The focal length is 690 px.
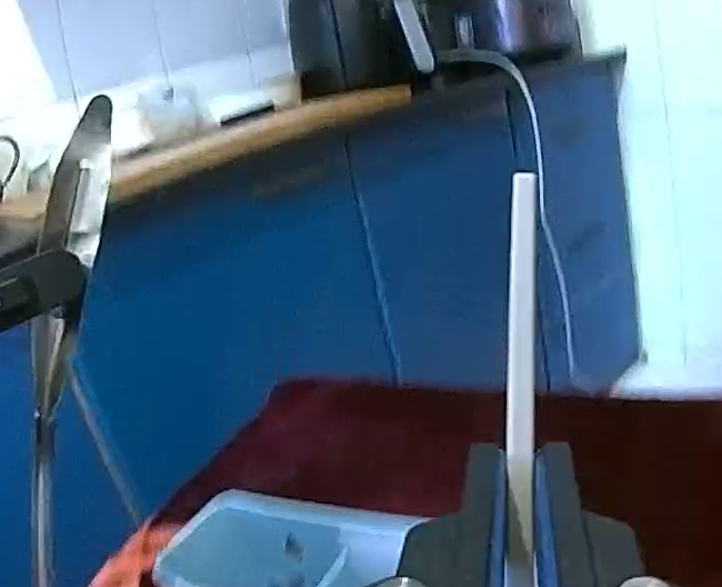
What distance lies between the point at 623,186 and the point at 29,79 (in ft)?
4.179

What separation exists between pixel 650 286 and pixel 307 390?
1187mm

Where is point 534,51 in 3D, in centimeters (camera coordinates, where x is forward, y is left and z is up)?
(129.5, -33.9, 49.5)

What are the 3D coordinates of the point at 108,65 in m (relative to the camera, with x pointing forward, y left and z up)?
(1.184, 0.497, 0.420)

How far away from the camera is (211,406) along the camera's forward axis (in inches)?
33.91

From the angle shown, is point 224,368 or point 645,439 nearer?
point 645,439

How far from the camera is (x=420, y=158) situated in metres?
1.046

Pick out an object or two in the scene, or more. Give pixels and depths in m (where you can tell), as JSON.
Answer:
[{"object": "open blue box", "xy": [254, 563], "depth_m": 0.310}, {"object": "black appliance", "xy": [351, 19], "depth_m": 1.149}, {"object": "blue cabinets", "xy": [289, 318], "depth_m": 0.928}, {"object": "white stick", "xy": [522, 409]}]

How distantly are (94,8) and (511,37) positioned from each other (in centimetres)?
82.8

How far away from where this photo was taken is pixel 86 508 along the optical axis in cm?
75.7

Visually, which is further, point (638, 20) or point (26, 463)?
point (638, 20)

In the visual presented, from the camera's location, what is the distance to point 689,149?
132.9cm

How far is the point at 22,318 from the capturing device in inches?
8.15

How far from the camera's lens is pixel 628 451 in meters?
0.417

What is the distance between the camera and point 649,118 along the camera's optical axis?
4.509ft

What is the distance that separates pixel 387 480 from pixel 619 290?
119.9 cm

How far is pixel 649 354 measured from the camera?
1.622 metres

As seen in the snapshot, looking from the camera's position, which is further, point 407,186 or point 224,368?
point 407,186
